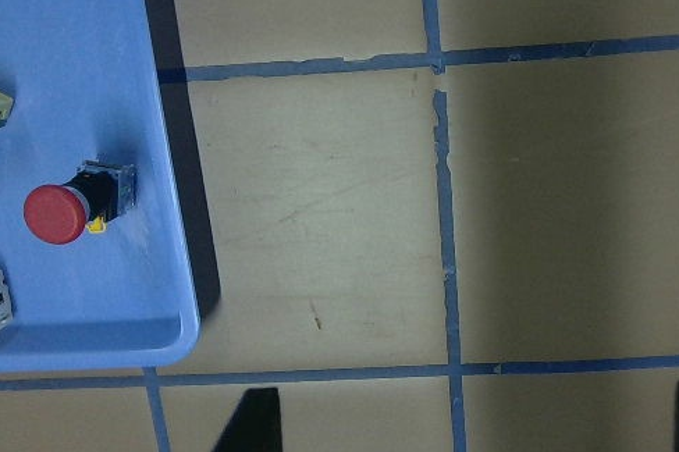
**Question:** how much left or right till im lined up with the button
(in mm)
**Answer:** Left 238 millimetres

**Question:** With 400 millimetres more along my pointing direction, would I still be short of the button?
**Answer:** No

